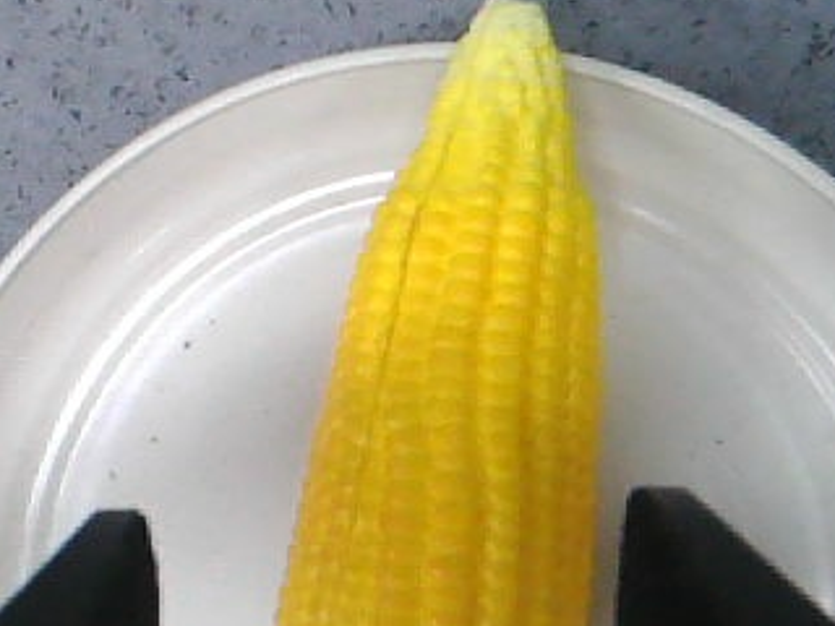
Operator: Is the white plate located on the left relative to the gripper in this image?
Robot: Yes
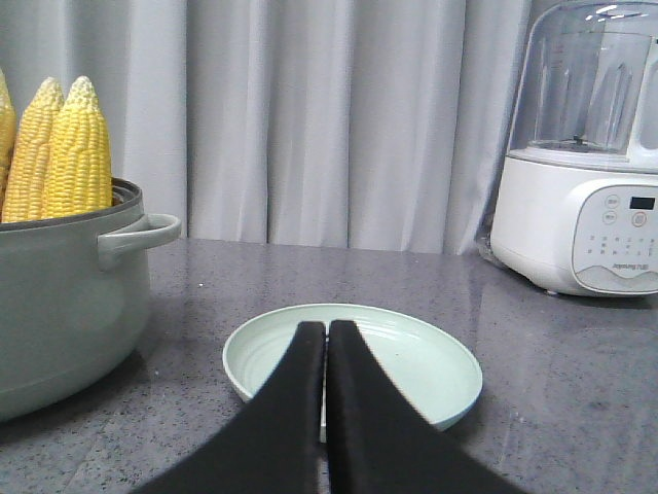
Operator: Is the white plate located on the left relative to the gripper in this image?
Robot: No
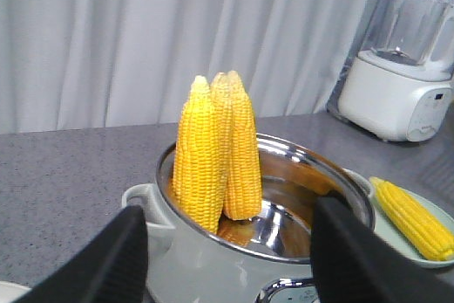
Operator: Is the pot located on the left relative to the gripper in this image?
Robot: No
